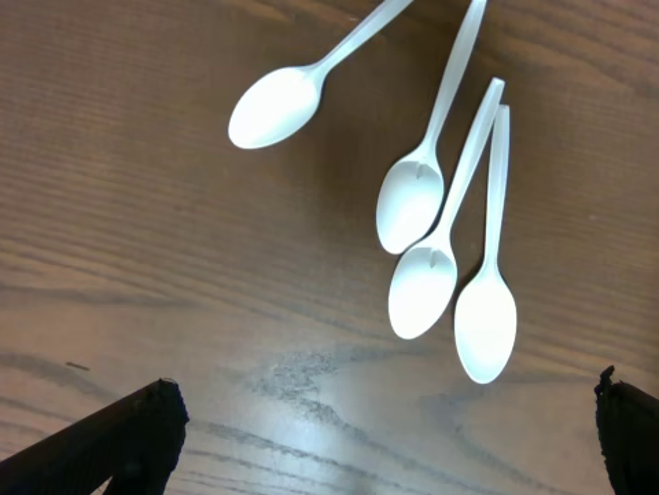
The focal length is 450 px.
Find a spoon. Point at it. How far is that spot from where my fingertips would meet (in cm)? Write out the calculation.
Where the fingertips would meet: at (381, 406), depth ≈ 9.5 cm
Spoon: at (424, 279), depth ≈ 27.0 cm
Ahead = object depth − fingertip depth = 27.0 − 9.5 = 17.5 cm
Right of the fingertips ≈ 2.4 cm
Down from the fingertips ≈ -1.5 cm
Distance = √(ahead² + right² + down²) = √(17.5² + 2.4² + (-1.5)²) = 17.7 cm
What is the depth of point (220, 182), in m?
0.271
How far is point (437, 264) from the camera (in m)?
0.271
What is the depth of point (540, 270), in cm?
27.9
